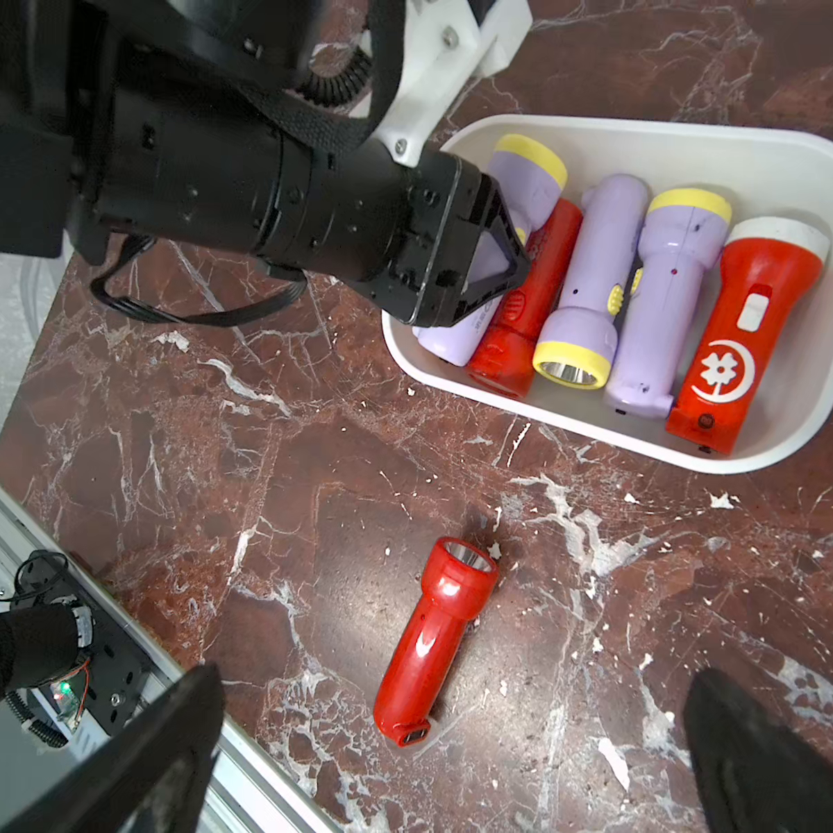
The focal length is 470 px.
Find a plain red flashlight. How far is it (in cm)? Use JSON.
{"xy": [458, 582], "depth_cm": 28.5}
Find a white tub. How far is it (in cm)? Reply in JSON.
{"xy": [777, 171], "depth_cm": 24.6}
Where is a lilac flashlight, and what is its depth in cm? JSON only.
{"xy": [689, 215], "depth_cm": 26.0}
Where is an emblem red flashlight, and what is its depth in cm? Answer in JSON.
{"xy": [772, 258], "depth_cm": 24.3}
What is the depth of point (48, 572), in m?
0.470
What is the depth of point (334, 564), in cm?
36.7
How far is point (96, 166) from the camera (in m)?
0.130
